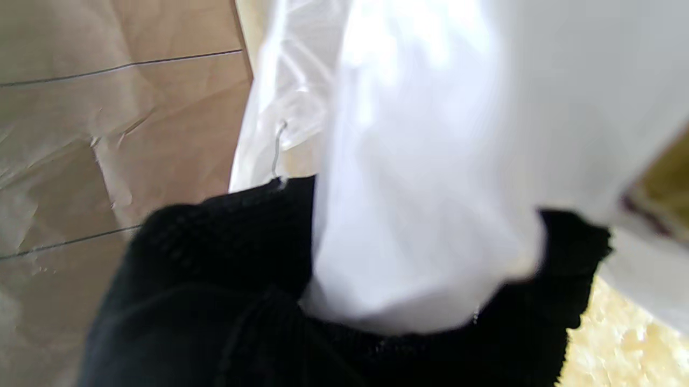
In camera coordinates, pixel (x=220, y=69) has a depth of 45.4 cm.
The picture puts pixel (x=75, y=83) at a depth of 41.3 cm.
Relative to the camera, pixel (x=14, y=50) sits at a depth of 39.4 cm.
